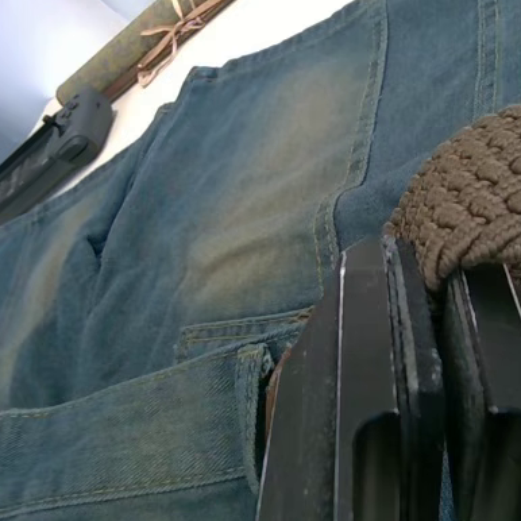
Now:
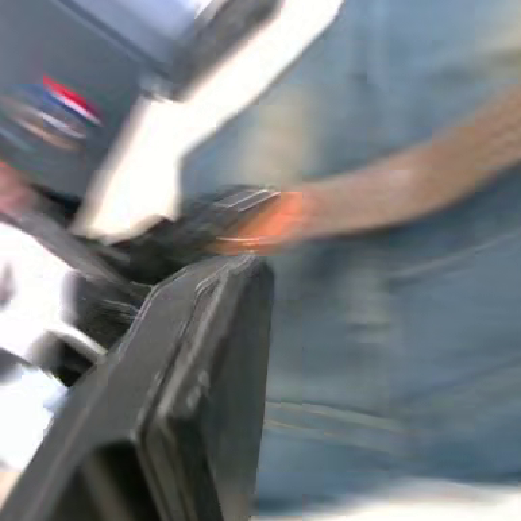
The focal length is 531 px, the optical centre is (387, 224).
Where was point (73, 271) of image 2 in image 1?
out of view
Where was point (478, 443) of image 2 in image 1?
out of view
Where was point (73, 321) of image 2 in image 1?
out of view
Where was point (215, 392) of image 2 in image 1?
on the gripper
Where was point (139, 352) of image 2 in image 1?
on the gripper
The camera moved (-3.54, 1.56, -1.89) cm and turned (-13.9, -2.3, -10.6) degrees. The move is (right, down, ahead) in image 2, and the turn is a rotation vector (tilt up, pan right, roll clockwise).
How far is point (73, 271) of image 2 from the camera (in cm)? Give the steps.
Same point in image 1: out of view, so can't triangulate
Estimated depth ~ 21.3 cm
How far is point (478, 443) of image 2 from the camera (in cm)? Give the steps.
Same point in image 1: out of view, so can't triangulate
Estimated depth ~ 16.8 cm
